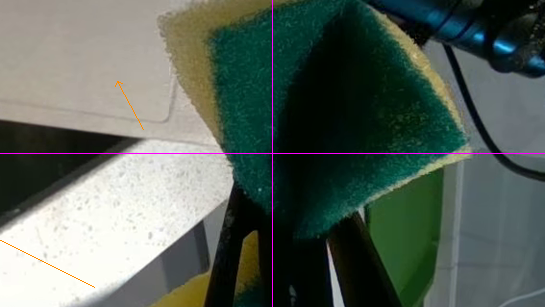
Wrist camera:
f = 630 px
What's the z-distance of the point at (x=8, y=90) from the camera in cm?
31.3 cm from the camera.
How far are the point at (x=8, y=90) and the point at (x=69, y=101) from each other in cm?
Somewhere around 3.1 cm.
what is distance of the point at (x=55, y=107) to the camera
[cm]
Maybe 32.3 cm.
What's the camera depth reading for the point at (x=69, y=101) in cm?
About 32.5 cm from the camera.
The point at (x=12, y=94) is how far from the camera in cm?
Approximately 31.5 cm.
